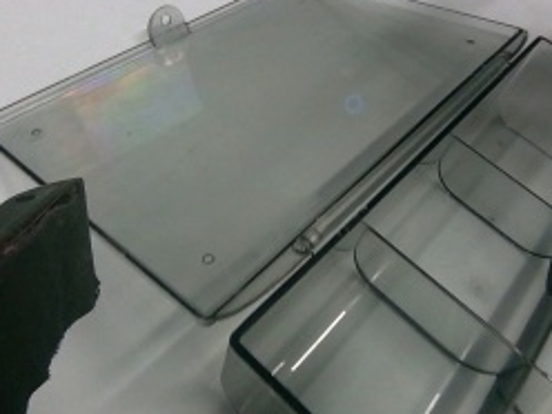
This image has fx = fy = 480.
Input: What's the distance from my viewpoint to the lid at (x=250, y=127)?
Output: About 19.8 centimetres
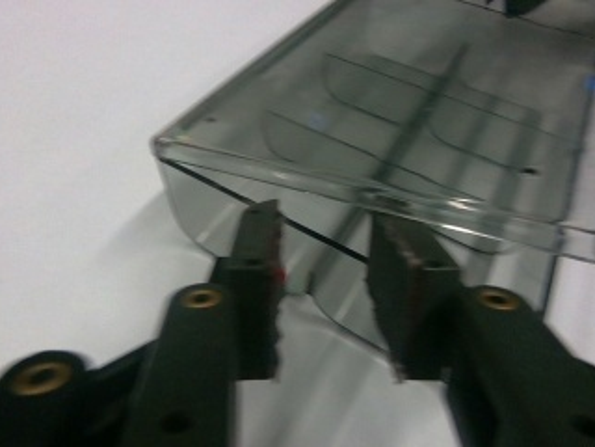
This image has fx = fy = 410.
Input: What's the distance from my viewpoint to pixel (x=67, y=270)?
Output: About 15.4 centimetres
